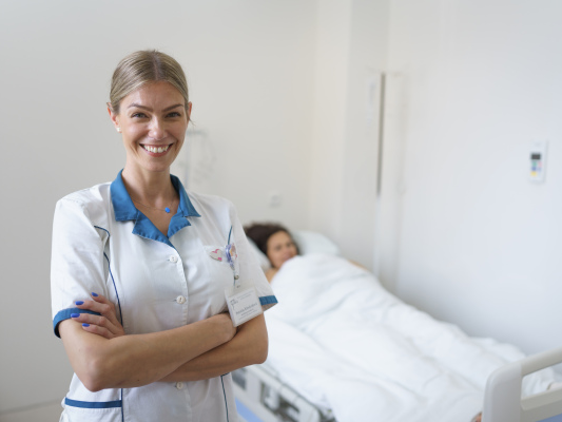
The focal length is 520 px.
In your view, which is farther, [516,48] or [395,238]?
[395,238]

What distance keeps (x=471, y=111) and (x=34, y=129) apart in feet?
7.55

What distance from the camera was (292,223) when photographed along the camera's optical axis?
12.2 ft

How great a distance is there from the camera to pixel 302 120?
364cm

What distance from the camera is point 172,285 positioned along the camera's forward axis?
116cm

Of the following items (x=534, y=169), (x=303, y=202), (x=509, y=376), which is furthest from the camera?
(x=303, y=202)

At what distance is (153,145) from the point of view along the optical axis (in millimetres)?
1185

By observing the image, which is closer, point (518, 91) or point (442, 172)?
point (518, 91)

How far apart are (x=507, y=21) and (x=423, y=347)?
169cm

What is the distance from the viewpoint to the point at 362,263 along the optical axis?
11.8 ft

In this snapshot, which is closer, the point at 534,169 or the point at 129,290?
the point at 129,290

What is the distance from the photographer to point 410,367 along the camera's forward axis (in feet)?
6.64

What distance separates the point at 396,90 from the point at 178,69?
2.41 metres

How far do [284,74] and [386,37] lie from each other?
28.4 inches

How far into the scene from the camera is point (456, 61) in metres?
2.96

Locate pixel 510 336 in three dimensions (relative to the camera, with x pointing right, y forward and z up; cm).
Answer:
(119, 270, -65)

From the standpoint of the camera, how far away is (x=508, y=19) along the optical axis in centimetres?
265

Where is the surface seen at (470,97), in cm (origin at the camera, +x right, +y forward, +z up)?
(105, 287, 62)

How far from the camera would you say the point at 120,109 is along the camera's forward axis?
1218mm

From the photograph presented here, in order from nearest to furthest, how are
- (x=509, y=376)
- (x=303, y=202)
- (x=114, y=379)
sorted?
1. (x=114, y=379)
2. (x=509, y=376)
3. (x=303, y=202)

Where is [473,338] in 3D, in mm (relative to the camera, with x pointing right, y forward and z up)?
(988, 2671, -651)

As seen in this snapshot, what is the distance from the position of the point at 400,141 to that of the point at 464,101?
1.87 feet

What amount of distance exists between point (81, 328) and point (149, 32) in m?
2.27
